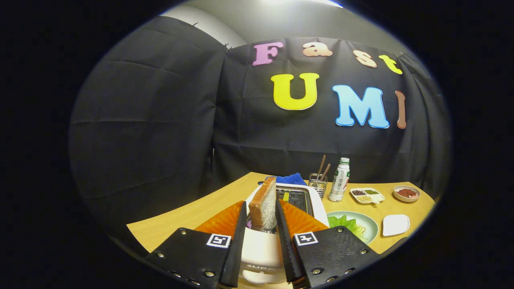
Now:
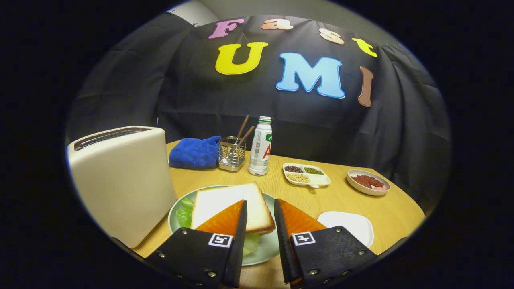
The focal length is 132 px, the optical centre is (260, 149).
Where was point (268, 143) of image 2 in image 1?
[347, 178]
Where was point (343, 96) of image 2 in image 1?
[387, 126]
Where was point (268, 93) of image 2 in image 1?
[329, 128]
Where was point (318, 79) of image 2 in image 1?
[368, 112]
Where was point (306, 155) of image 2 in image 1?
[363, 179]
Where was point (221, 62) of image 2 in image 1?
[279, 95]
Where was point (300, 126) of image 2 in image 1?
[358, 156]
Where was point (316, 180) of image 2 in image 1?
[376, 198]
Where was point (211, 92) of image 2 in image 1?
[276, 127]
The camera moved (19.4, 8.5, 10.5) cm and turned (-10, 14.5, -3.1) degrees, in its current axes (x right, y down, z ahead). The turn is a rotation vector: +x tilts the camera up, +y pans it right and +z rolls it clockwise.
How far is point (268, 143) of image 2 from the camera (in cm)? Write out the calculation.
Match in image 1: (347, 178)
Lens distortion: too large to triangulate
Estimated depth ≈ 39.9 cm
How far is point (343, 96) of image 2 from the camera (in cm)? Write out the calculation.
Match in image 1: (387, 126)
Lens distortion: too large to triangulate
Estimated depth ≈ 54.9 cm
